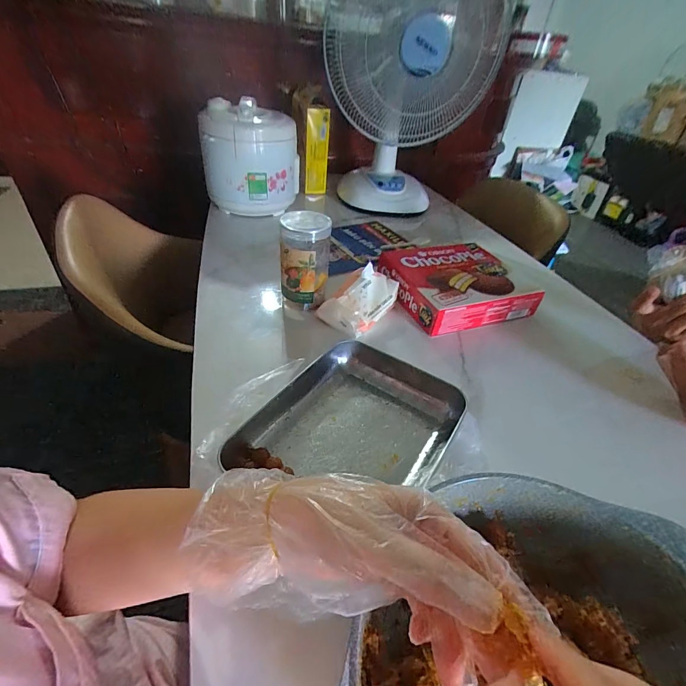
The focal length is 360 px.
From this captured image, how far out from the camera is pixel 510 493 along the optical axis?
0.343 meters

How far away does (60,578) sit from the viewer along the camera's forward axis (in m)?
0.259

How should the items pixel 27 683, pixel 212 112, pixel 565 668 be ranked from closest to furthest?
pixel 565 668 → pixel 27 683 → pixel 212 112

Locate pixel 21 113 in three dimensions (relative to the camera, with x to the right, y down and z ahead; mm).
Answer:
(-940, -670, 1054)

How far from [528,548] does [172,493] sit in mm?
330

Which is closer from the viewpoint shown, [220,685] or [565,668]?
[565,668]

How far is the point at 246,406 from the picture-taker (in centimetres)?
43.2

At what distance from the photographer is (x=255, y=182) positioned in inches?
34.98

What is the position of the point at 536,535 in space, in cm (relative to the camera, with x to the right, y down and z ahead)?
(18.6, 18.5, 34.7)

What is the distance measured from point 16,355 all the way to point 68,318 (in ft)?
0.878

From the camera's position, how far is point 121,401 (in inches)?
68.96

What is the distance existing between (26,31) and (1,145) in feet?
1.583

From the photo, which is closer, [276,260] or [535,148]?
[276,260]

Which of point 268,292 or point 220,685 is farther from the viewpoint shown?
point 268,292

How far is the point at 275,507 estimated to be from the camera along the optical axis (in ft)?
0.729

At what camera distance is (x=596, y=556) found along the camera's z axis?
0.323m

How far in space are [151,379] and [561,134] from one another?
2331mm

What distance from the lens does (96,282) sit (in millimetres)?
590

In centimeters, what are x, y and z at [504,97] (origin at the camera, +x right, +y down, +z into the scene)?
(62.6, -95.3, 140.1)

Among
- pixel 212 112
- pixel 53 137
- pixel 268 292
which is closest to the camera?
pixel 268 292

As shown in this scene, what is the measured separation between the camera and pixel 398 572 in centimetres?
17.8

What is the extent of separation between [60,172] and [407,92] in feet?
3.582

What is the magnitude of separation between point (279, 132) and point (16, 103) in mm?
836
